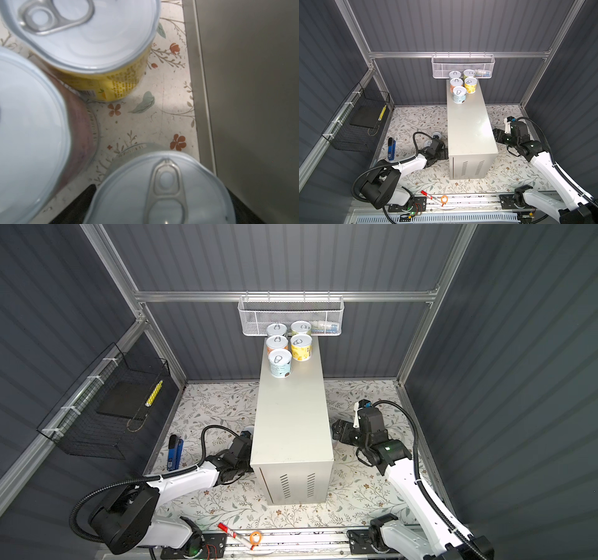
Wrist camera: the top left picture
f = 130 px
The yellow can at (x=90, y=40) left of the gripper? Yes.
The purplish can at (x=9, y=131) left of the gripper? Yes.
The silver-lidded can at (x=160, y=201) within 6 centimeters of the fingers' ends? Yes.
